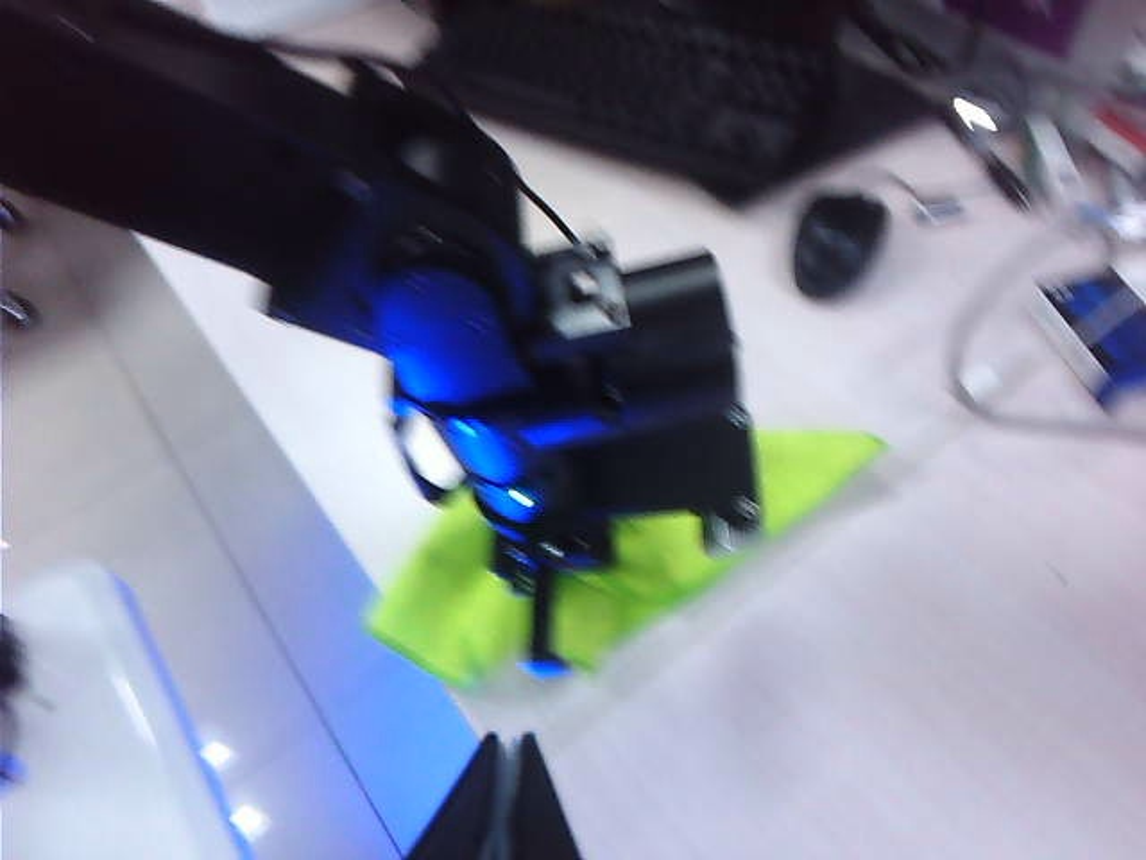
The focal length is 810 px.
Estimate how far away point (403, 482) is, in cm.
50.6
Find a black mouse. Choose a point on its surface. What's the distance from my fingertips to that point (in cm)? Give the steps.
Where the fingertips would meet: at (507, 744), depth ≈ 9.6 cm
Black mouse: at (842, 232), depth ≈ 56.0 cm
Forward = object depth − fingertip depth = 56.0 − 9.6 = 46.4 cm
Right of the fingertips ≈ 18.6 cm
Down from the fingertips ≈ -17.1 cm
Straight-line distance = √(forward² + right² + down²) = √(46.4² + 18.6² + (-17.1)²) = 52.8 cm
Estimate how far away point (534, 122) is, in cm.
68.8
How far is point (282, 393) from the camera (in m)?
0.556
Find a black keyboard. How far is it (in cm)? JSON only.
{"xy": [713, 103], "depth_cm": 64.0}
